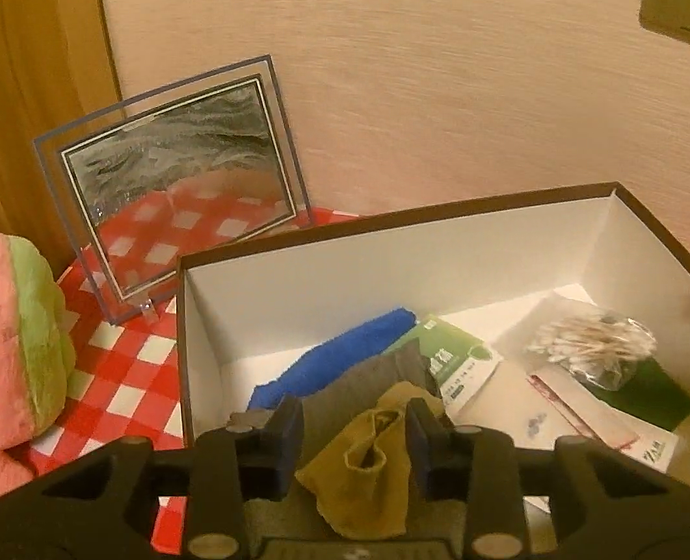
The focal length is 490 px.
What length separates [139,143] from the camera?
0.36m

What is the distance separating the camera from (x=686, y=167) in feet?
1.18

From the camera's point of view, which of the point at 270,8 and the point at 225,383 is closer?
the point at 225,383

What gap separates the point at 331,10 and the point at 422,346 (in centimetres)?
29.3

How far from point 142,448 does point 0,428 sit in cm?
26.7

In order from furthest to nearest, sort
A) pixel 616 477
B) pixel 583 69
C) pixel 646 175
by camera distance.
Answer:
pixel 646 175 → pixel 583 69 → pixel 616 477

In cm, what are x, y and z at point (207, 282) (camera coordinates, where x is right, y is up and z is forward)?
(-9.0, -0.1, 31.0)

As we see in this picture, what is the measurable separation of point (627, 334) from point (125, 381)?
1.283 ft

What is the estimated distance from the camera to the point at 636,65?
32.2cm

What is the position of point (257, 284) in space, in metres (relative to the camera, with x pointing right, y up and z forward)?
(-0.059, -0.003, 0.324)

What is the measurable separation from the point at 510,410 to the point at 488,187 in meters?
0.23

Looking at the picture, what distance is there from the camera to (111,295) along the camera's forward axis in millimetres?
390

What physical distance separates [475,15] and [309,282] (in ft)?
0.84

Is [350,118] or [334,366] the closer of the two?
[334,366]

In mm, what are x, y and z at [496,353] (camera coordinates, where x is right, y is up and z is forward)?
(112, -54, 344)

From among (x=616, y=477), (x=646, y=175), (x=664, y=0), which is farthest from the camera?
(x=646, y=175)

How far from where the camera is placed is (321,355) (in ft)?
1.13

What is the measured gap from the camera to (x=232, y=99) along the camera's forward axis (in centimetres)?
39.5

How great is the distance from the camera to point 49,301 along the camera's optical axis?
0.31 m

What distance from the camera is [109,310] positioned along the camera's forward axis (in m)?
0.39

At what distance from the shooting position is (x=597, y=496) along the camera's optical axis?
6.6 cm

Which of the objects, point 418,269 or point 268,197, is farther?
point 268,197

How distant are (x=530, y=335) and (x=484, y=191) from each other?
0.566 feet
